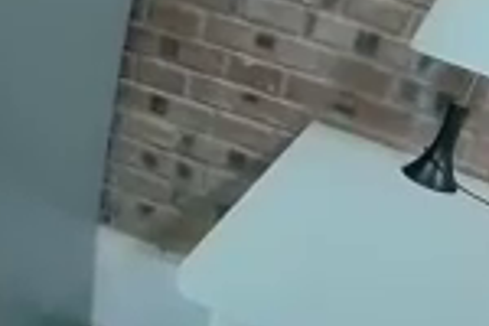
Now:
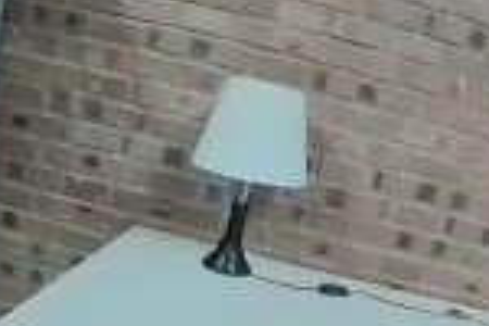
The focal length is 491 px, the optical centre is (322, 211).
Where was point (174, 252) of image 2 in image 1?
[367, 158]
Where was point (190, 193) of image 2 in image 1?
[381, 89]
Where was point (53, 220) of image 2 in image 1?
[211, 107]
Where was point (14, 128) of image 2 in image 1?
out of view
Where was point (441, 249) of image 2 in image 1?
out of view
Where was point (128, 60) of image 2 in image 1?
out of view
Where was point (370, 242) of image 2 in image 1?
out of view
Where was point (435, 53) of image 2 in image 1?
out of view
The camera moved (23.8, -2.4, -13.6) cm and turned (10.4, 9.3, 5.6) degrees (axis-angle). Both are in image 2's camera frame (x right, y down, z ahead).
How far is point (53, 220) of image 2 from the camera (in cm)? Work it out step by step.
In image 1: (211, 107)
Lens distortion: too large to triangulate
Depth ~ 105.0 cm
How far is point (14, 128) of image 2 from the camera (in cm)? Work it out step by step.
In image 1: out of view, so can't triangulate
Depth ~ 100.3 cm
